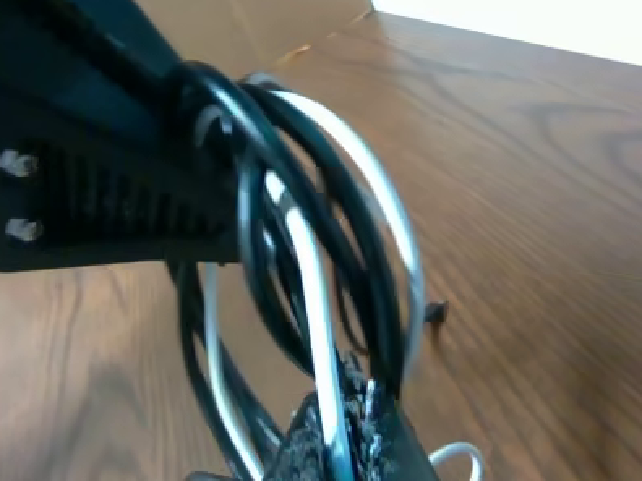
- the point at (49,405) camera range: 46 cm
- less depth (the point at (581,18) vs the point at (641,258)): The point at (641,258)
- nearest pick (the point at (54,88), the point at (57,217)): The point at (54,88)
